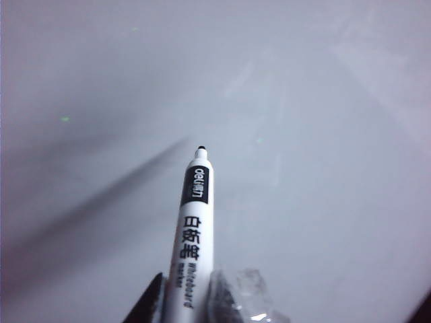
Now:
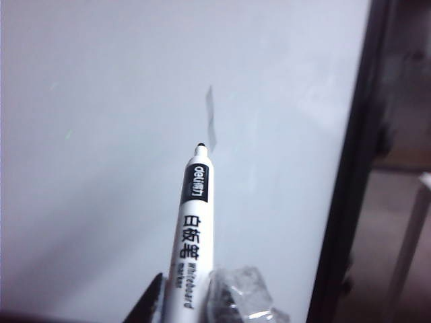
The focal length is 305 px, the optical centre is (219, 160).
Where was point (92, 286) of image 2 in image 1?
out of view
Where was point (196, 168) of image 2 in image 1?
moved
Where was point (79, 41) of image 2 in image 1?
[13, 68]
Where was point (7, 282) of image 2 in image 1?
out of view
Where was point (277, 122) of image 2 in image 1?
[354, 206]
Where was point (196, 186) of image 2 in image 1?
moved
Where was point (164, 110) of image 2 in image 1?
[167, 177]
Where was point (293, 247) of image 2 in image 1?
out of view
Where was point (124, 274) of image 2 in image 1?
out of view
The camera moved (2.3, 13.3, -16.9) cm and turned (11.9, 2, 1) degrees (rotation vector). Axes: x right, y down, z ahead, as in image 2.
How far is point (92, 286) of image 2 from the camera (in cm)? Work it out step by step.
In image 1: out of view, so can't triangulate
Depth by eye ≈ 53.8 cm
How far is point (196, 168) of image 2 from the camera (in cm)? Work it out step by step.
In image 1: it moved, so can't triangulate
Depth by eye ≈ 13.7 cm
